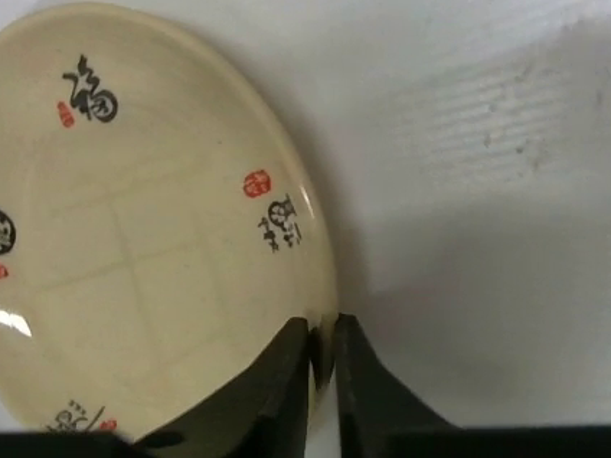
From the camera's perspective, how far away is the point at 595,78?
0.117m

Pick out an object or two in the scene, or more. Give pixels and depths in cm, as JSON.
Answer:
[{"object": "cream plate", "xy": [126, 208], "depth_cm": 17.5}]

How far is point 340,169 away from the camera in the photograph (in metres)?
0.147

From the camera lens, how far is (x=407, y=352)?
14.9 centimetres

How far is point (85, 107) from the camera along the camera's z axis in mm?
171

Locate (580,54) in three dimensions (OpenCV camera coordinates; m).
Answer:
(0.058, -0.037, 0.118)

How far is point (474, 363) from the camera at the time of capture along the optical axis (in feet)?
0.464

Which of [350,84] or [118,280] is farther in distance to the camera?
[118,280]

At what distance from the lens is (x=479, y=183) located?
0.133 metres

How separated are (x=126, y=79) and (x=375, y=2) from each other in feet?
0.234

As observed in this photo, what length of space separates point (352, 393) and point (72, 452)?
61 mm

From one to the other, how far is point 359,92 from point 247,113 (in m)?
0.029

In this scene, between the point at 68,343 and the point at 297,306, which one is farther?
the point at 68,343

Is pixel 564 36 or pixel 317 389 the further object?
pixel 317 389

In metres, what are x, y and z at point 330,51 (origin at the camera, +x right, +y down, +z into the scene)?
(0.006, -0.044, 0.143)

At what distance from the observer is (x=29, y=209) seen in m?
0.193

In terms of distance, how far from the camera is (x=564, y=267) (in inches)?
5.02

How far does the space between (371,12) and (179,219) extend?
77 millimetres
